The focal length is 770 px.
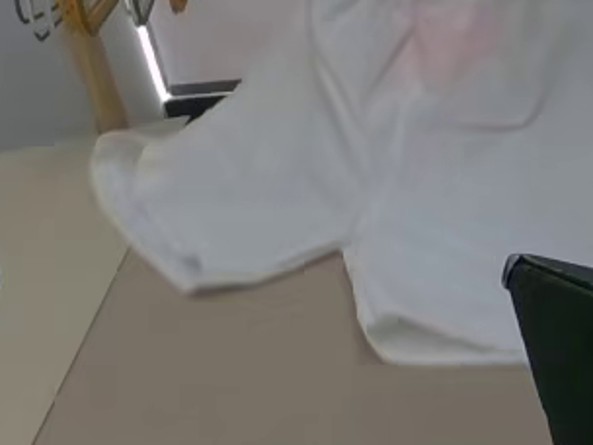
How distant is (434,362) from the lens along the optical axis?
0.391 m

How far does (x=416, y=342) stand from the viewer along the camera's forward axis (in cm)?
40.5

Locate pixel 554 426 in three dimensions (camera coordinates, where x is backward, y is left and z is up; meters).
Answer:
(-0.099, -0.031, -0.025)

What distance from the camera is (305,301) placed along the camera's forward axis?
1.501 feet

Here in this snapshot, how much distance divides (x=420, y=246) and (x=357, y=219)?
0.057 metres

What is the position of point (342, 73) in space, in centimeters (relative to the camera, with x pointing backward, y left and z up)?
(-56.2, -3.1, 10.7)

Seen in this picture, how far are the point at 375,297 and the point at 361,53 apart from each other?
0.673 feet

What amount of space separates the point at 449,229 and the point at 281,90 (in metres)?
0.178

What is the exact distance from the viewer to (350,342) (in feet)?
1.362

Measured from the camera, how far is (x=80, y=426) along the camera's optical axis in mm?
395

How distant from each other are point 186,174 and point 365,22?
17.1cm

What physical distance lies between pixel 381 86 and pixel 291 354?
0.766 ft

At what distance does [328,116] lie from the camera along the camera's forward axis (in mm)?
564

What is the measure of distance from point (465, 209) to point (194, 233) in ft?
0.603

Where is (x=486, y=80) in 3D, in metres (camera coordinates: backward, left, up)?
(-0.538, -0.124, 0.094)

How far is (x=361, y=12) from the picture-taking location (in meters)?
0.571

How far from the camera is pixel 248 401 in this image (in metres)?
0.389

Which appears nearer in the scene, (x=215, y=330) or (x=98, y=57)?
(x=215, y=330)

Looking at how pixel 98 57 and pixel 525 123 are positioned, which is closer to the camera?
pixel 525 123

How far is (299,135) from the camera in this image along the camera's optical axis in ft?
1.864
